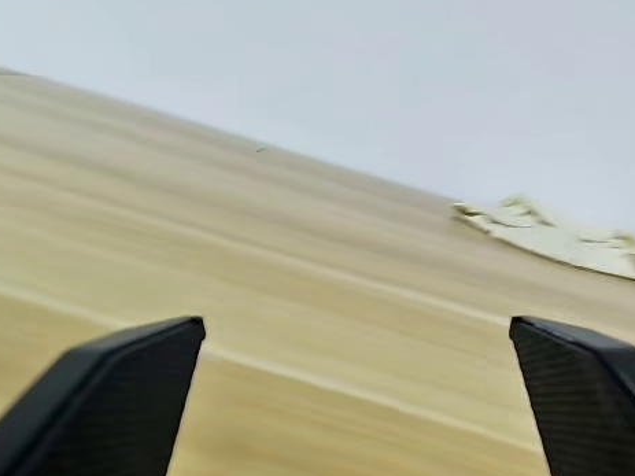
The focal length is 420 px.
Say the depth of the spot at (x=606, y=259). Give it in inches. ~20.0 inches.
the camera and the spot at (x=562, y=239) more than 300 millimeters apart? Yes.
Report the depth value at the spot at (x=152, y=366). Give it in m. ~0.074 meters.
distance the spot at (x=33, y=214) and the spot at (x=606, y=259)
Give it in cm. ~58.1 centimeters.
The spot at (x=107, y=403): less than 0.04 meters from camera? No.
